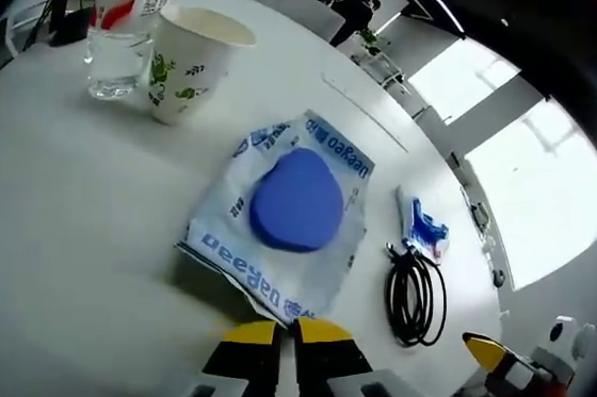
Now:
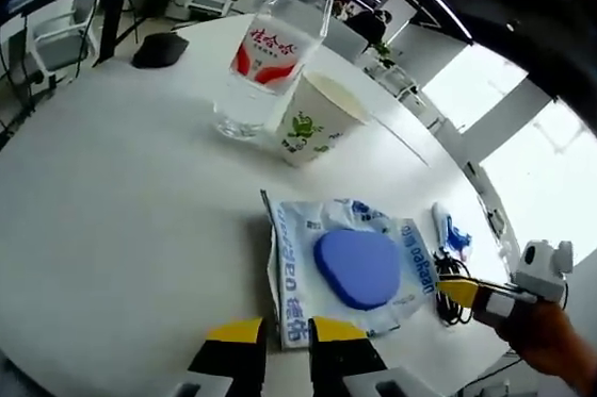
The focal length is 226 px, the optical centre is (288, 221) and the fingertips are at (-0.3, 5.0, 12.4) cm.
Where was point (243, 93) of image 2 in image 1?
[98, 45]
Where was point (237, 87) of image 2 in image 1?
[93, 42]
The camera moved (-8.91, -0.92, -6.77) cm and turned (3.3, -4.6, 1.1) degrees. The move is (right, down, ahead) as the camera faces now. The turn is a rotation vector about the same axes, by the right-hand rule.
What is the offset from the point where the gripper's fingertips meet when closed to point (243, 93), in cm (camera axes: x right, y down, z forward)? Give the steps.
Match in image 1: (98, 45)
Lens distortion: too large to triangulate
Depth by eye: about 15.5 cm
Right of the camera: about -3.5 cm
Down from the camera: about -10.1 cm
From the fingertips = (right, down, depth) - fingertips = (-3.5, -10.1, 15.5) - (-0.3, 5.0, 12.4) = (-3.2, -15.1, 3.1) cm
Between the fingers? no
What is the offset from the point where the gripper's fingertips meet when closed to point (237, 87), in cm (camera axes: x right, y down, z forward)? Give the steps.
Match in image 1: (93, 42)
Lens distortion: too large to triangulate
Depth by eye: about 15.2 cm
Right of the camera: about -4.0 cm
Down from the camera: about -10.5 cm
From the fingertips = (right, down, depth) - fingertips = (-4.0, -10.5, 15.2) - (-0.3, 5.0, 12.4) = (-3.7, -15.5, 2.8) cm
Between the fingers? no
